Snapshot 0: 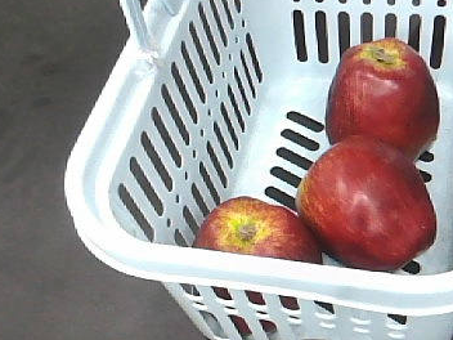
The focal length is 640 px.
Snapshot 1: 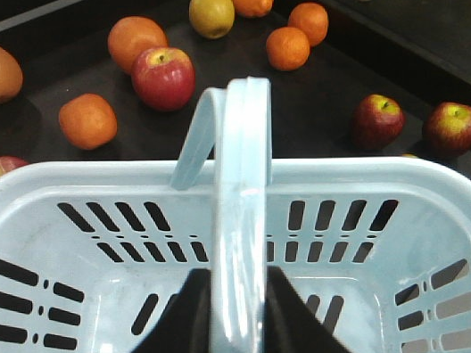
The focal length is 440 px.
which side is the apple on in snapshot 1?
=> left
